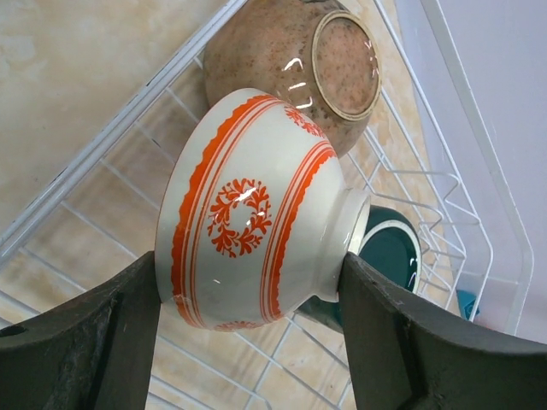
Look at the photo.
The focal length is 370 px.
Annotating this image, I draw a line starting at the dark green mug and ending at the gripper. Does it head left or right?
A: left
B: right
A
In a sideways sweep starting at the far left edge of the camera view, does the gripper line up with the dark green mug after or before its current spot?
A: before
B: after
B
